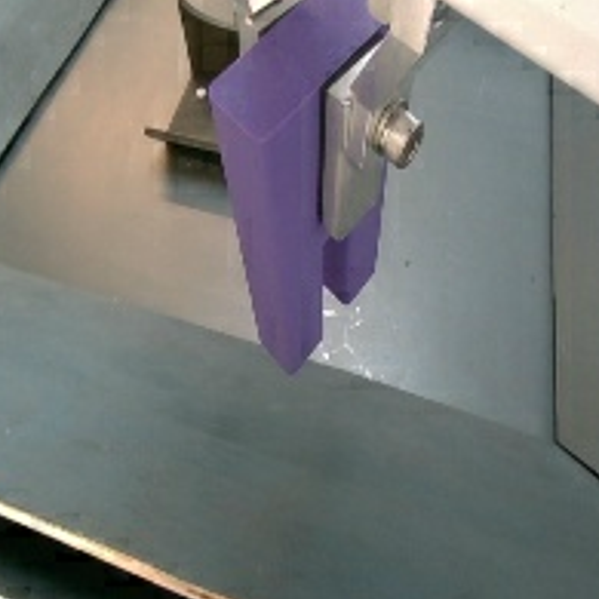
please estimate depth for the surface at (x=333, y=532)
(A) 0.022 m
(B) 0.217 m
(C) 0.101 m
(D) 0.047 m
B
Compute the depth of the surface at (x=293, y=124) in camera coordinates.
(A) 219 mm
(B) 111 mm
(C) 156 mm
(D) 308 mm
B
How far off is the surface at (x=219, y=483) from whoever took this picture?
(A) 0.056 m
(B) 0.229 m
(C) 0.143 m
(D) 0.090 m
B
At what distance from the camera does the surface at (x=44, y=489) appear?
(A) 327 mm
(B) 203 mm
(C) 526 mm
B
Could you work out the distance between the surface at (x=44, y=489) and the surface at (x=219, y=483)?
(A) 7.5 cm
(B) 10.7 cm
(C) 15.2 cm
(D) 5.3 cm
A
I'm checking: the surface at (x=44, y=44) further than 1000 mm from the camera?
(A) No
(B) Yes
A
